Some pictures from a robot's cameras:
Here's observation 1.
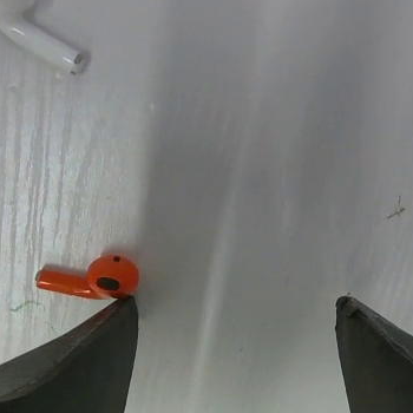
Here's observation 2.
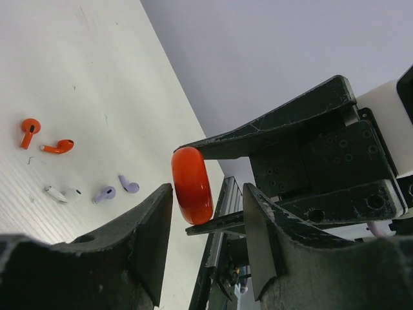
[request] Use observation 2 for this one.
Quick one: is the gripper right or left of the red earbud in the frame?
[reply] Right
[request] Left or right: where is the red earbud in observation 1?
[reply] Left
